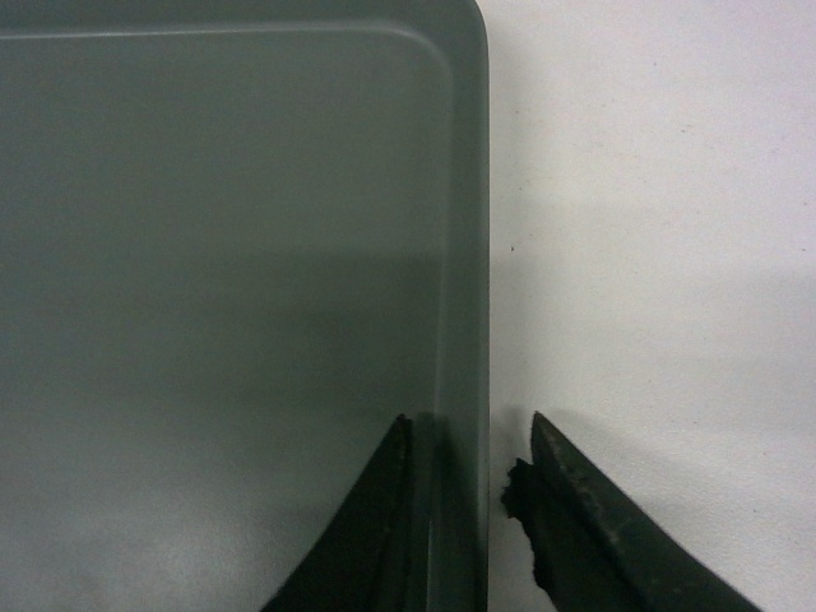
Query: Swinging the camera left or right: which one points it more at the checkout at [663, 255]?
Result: Right
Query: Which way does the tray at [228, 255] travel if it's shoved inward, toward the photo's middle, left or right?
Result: Right
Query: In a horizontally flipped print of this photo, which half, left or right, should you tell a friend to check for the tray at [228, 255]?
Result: Right
